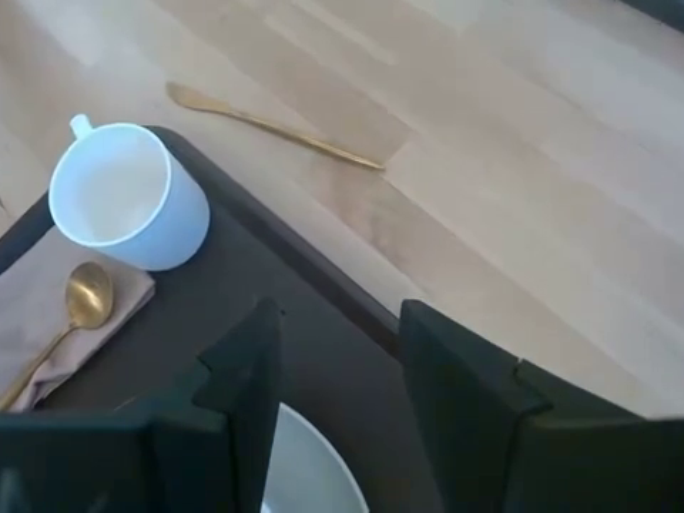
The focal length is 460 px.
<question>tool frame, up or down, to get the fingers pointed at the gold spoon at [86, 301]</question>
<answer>down</answer>
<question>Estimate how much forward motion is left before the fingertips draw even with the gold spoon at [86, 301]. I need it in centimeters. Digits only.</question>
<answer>22.5</answer>
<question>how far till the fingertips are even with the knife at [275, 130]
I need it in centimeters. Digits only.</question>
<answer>30.7</answer>
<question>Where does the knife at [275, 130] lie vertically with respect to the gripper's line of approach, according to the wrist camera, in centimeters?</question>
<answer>1.9 up</answer>
